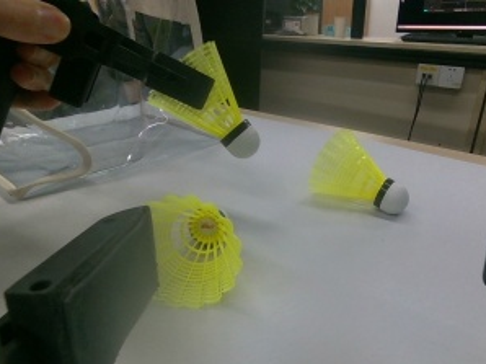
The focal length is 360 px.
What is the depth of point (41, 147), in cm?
42.1
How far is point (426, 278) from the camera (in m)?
0.225
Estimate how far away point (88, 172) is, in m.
0.364
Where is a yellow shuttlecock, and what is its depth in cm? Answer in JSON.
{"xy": [196, 240], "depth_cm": 23.5}
